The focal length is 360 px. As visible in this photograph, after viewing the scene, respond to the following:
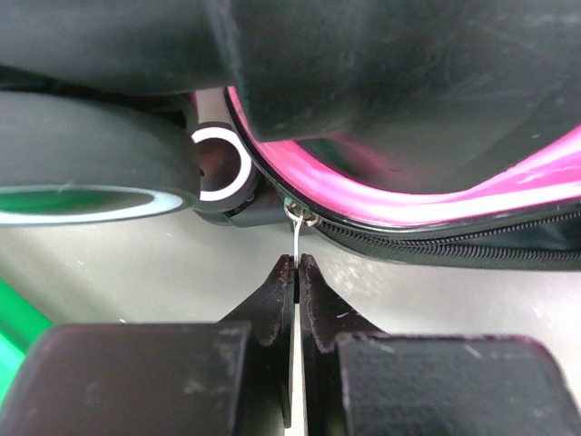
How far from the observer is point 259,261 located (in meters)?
0.248

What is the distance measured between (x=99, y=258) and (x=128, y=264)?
0.022 m

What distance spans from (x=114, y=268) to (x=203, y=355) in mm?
249

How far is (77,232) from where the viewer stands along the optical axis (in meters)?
0.253

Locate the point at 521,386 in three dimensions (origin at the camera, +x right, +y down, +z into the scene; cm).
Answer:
(2.0, 1.5, 3.0)

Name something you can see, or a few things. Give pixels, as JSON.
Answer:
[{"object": "black wheel", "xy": [91, 154]}]

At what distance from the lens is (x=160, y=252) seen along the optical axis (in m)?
0.250

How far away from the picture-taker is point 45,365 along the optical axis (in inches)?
1.28

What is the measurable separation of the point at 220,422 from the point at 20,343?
0.942 ft

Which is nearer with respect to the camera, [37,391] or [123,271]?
[37,391]

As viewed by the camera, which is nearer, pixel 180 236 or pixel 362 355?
pixel 362 355

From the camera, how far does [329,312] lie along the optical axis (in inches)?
3.41

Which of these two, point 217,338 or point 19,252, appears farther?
point 19,252

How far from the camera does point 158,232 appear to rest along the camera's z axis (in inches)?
9.88

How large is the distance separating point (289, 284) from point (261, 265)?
13.8cm

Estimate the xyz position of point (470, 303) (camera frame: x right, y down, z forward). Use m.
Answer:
(0.121, 0.059, 0.242)

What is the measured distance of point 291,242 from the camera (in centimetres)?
24.8

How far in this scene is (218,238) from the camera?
0.819 ft
